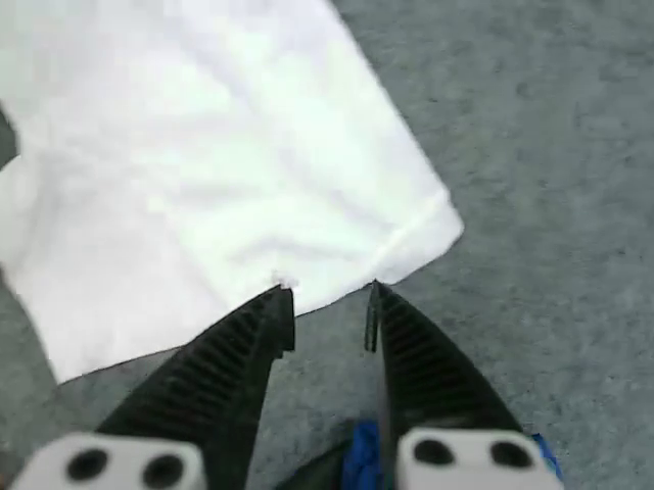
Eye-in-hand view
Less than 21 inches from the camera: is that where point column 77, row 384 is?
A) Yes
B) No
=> A) Yes
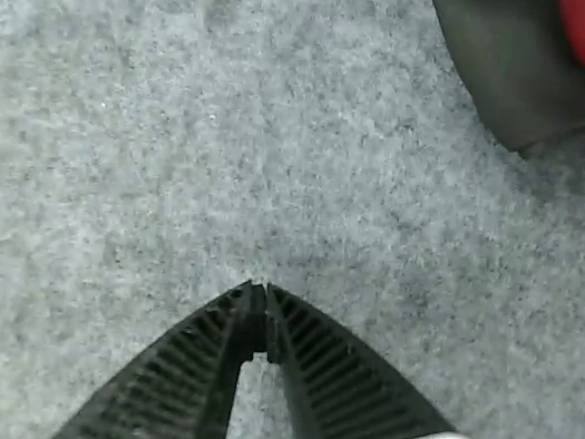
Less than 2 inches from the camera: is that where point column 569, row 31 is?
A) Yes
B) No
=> B) No
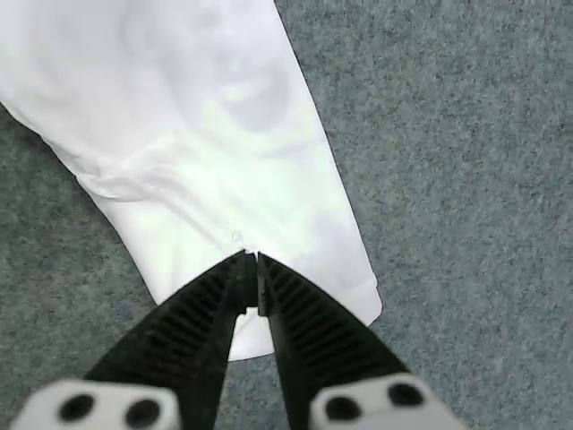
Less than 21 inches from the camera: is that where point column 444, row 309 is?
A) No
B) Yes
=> B) Yes
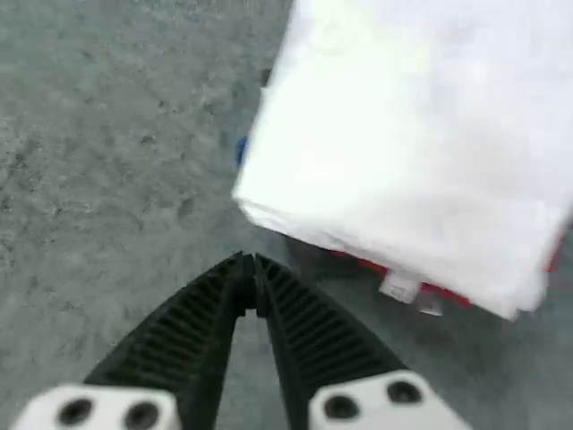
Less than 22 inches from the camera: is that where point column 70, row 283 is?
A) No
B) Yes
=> B) Yes
